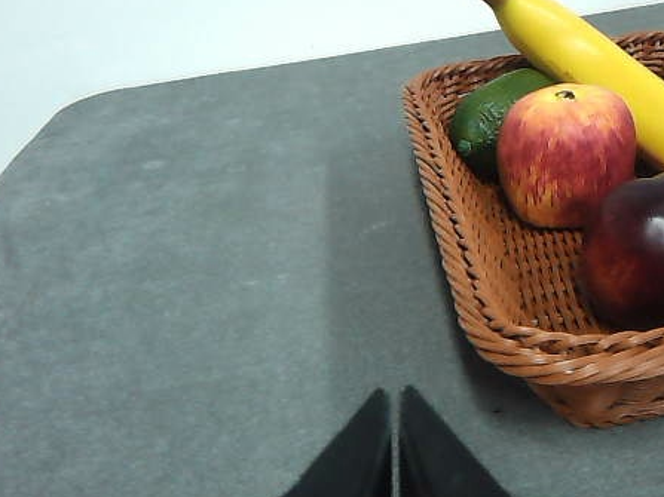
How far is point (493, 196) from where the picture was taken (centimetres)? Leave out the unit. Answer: 38.1
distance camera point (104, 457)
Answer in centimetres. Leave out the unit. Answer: 29.0
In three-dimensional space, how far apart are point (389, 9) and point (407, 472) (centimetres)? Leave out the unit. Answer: 64.4
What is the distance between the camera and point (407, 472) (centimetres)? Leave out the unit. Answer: 10.8
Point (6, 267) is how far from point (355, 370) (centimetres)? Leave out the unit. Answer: 25.6
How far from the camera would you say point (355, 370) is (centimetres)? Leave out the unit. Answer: 30.4
